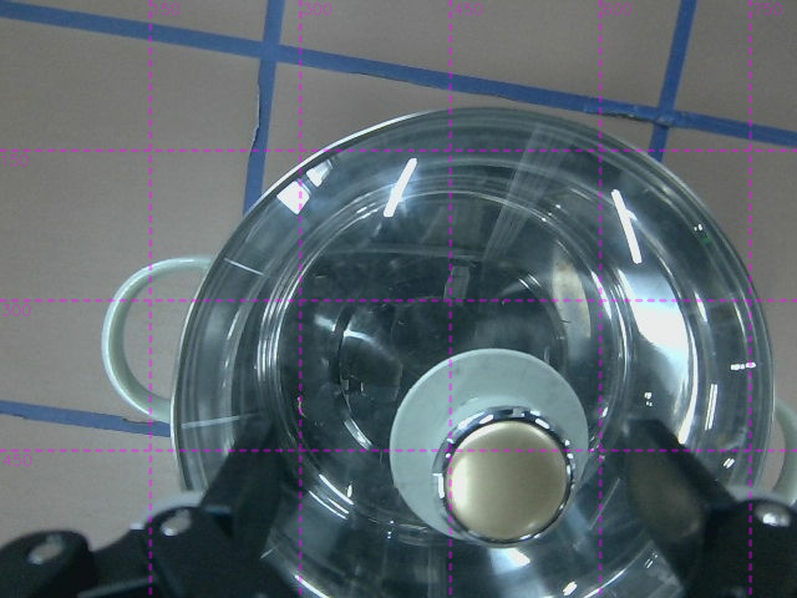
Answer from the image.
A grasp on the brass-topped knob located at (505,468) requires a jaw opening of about 3.8 cm.
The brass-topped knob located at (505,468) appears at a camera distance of 17.2 cm.
